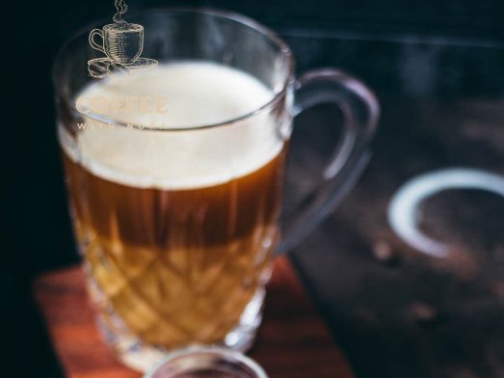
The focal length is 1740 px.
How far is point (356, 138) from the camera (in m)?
0.63
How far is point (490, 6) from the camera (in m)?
0.77
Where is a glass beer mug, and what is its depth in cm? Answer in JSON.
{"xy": [191, 170], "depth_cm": 57.4}
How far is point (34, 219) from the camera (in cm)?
70.2
